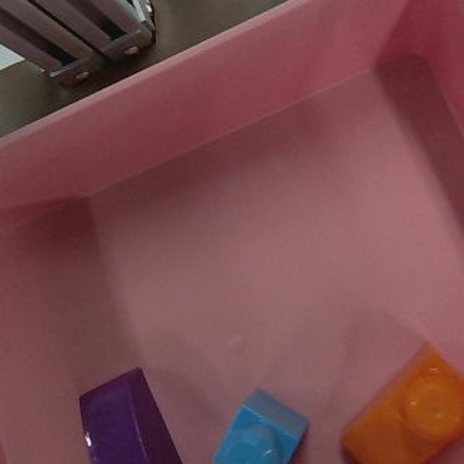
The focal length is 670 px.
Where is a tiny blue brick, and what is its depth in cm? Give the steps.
Position in the image: (259, 444)
Opposite edges: (228, 428), (288, 462)
Apparent size = sqrt((288 - 228)**2 + (462 - 428)**2) = 69 px
Actual size ~ 3.1 cm
Depth = focal length * actual size / apparent size = 670 * 3.1 / 69 = 30.1 cm
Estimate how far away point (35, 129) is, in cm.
29.6
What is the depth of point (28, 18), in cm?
32.5
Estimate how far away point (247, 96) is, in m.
0.340
